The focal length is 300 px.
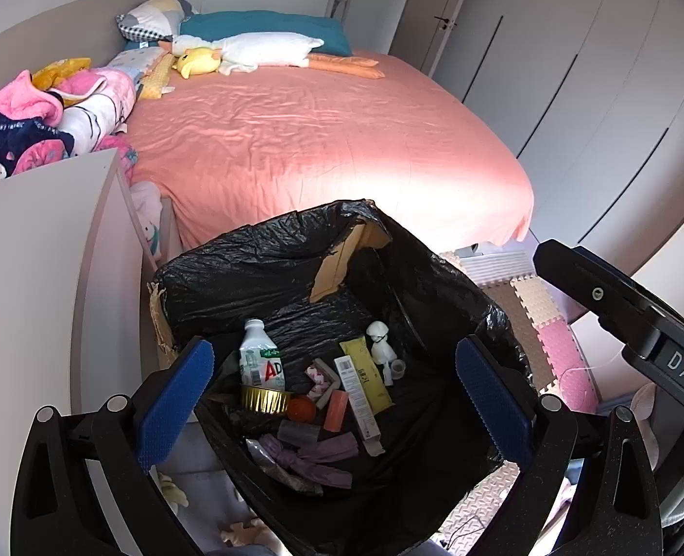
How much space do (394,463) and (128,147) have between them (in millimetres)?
865

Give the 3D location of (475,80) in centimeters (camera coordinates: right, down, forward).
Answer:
(111.4, -159.7, 189.0)

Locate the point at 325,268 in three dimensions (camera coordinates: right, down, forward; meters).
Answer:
(-0.027, -0.017, 0.503)

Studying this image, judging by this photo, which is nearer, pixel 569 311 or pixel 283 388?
pixel 283 388

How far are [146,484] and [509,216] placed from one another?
1447mm

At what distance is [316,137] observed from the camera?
0.874 meters

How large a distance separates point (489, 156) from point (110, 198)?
1.313 meters

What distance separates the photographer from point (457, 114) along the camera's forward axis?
129.2 centimetres

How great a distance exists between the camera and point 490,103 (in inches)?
72.61

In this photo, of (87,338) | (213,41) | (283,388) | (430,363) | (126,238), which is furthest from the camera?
(213,41)

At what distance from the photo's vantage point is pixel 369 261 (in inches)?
19.31

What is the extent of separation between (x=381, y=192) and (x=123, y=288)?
770 millimetres

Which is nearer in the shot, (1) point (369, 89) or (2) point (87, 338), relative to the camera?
(2) point (87, 338)

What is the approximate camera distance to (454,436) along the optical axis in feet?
1.139

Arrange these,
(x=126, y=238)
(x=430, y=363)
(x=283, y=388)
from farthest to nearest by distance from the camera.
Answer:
(x=430, y=363) > (x=283, y=388) > (x=126, y=238)

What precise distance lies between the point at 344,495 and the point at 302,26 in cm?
200.4

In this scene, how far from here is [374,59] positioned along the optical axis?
1605 millimetres

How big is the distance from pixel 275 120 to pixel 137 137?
0.458 meters

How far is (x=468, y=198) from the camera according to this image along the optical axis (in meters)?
1.024

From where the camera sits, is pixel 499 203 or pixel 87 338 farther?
pixel 499 203

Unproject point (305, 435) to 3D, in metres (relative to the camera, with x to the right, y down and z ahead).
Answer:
(-0.052, 0.232, 0.397)

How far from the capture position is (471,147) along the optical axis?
1101 millimetres

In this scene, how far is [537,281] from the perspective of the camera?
147.7 cm
